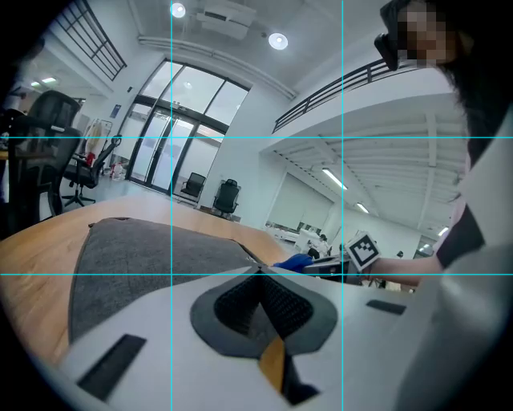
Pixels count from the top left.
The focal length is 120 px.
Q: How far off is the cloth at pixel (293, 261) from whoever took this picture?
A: It's 1.0 feet away.
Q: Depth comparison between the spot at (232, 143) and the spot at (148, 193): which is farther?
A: I think the spot at (232, 143).
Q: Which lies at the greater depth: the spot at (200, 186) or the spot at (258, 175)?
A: The spot at (258, 175), it's more distant.
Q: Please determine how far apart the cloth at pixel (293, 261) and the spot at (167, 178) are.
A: 13.7 feet
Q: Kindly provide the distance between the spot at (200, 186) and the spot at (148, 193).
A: 9.5 feet or so.
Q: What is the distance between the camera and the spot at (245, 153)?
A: The spot at (245, 153) sits about 11.8 feet away.
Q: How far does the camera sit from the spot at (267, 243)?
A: Its depth is about 2.6 feet.
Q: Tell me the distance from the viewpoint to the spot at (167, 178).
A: The camera is 10.4 feet from the spot at (167, 178).
